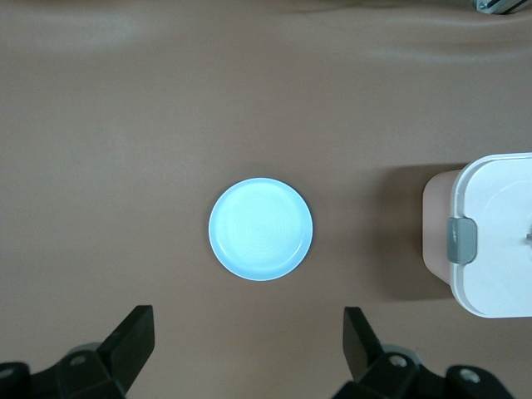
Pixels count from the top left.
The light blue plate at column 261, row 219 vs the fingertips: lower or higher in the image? higher
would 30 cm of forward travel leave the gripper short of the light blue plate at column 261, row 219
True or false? true
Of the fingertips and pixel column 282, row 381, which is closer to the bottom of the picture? pixel column 282, row 381
